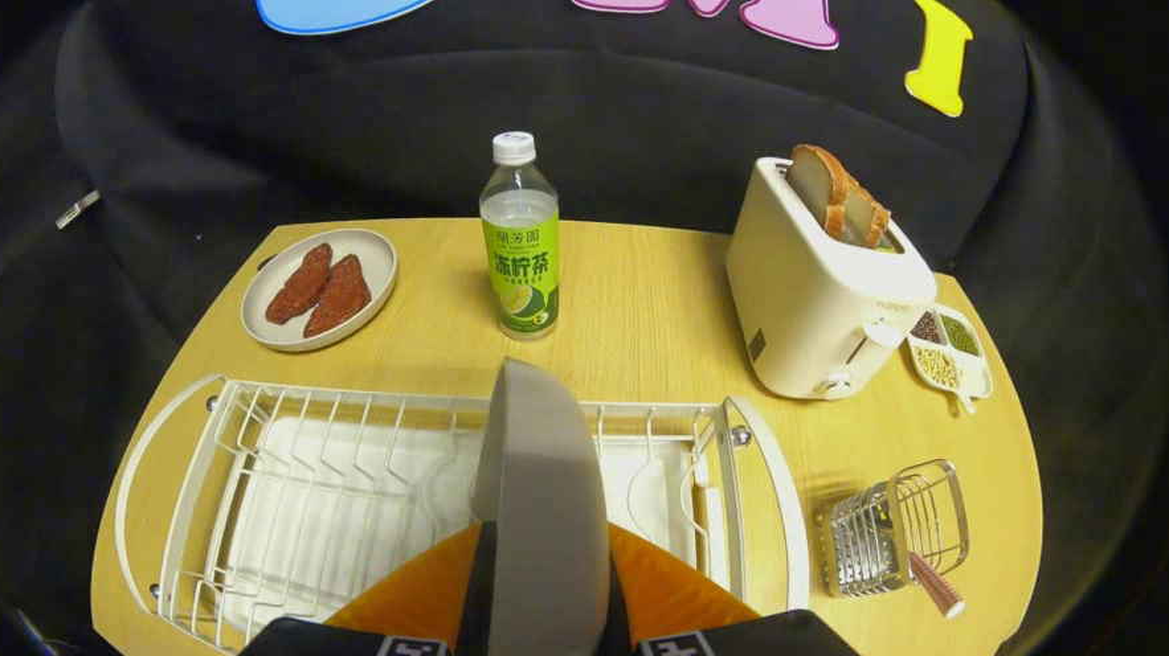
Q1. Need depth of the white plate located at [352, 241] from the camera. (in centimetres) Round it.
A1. Its depth is about 50 centimetres.

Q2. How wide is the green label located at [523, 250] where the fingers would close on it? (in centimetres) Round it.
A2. Around 6 centimetres across.

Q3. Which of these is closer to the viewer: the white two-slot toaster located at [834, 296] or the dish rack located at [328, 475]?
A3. The white two-slot toaster is in front.

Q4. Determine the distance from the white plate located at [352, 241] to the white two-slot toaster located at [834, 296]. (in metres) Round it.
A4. Approximately 0.53 metres.

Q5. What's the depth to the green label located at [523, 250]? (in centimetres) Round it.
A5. About 32 centimetres from the camera.

